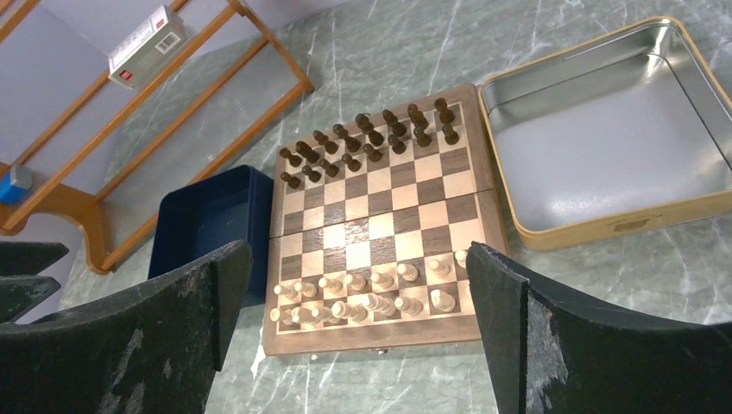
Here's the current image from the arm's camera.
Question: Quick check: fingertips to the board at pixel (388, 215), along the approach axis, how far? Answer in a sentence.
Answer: The along-axis distance from the fingertips to the board works out to 185 millimetres.

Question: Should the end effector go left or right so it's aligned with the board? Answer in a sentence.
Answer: Aligning the TCP with the board requires a shift to the right.

